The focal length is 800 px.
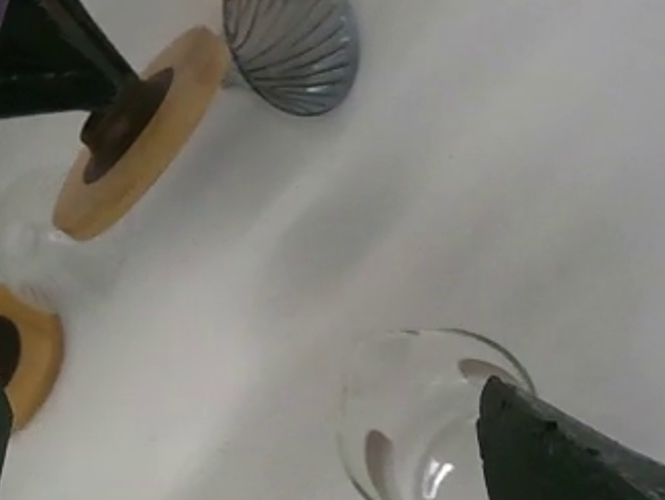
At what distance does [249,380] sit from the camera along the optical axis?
46.8cm

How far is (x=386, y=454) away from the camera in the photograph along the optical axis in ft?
1.03

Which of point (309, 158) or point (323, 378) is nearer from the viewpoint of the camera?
point (323, 378)

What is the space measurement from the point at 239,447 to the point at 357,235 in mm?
144

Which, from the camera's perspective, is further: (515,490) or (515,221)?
(515,221)

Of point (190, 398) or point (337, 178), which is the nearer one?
point (190, 398)

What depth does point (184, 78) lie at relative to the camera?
35.6 centimetres

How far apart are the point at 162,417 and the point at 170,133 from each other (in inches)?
8.23

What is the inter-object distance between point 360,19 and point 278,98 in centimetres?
8.3

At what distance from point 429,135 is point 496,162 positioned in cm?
4.8

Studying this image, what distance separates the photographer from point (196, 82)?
34.7 centimetres

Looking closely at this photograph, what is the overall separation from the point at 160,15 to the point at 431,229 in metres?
0.32

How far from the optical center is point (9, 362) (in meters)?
0.52

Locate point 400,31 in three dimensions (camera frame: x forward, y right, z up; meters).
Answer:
(0.548, 0.045, 0.145)

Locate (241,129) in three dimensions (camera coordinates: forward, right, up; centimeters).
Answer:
(55.9, -6.4, 8.4)

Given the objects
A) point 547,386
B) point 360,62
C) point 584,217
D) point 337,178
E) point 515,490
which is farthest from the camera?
point 360,62

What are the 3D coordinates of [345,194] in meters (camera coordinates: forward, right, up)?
(0.504, 0.007, 0.034)

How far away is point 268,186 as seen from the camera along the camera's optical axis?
1.730 ft

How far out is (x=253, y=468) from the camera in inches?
17.39

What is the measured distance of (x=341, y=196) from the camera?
0.50 m

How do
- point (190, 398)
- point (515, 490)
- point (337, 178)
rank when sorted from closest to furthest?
point (515, 490) < point (190, 398) < point (337, 178)

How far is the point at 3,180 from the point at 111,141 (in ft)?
1.03

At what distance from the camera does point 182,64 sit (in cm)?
36.9
